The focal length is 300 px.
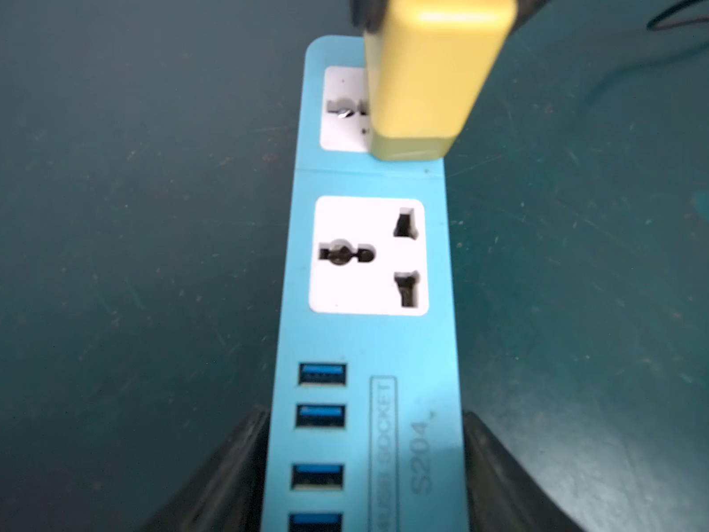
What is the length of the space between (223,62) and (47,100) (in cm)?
9.5

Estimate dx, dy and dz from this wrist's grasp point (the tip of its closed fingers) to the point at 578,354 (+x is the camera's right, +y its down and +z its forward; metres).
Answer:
(0.073, -0.021, 0.003)

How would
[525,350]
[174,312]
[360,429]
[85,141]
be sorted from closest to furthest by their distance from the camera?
[360,429]
[525,350]
[174,312]
[85,141]

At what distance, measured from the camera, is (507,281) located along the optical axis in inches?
4.24

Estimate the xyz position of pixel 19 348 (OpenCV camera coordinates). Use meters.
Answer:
(-0.133, 0.031, 0.122)

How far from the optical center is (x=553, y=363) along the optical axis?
99 mm

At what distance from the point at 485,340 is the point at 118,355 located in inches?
5.43

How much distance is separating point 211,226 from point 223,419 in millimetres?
72

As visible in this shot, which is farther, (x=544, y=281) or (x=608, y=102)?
(x=608, y=102)

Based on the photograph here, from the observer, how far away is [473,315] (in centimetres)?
10.5

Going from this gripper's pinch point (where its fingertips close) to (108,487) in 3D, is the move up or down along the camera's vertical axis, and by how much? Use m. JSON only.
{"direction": "down", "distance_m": 0.022}

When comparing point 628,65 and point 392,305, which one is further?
point 628,65

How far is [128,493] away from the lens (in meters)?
0.104

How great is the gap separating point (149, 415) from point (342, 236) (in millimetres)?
94

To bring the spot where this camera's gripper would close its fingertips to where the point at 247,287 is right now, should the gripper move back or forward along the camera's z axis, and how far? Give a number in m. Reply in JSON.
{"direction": "forward", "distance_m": 0.025}

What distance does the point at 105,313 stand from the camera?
0.123 meters

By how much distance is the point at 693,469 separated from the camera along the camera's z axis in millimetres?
88

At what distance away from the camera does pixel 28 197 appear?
5.58 inches

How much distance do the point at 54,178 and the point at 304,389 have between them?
6.31 inches

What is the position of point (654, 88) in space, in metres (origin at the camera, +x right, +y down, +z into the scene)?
(0.135, -0.075, 0.128)

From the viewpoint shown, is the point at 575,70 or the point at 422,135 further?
the point at 575,70

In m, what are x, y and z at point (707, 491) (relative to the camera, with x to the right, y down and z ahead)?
(0.106, 0.063, 0.087)

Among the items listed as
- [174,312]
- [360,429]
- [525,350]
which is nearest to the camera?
[360,429]

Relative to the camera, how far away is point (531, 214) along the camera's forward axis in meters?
0.114

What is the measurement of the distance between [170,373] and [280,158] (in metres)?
0.094

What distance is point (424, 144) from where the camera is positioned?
8.9 centimetres

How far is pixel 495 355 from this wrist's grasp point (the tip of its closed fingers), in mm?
50
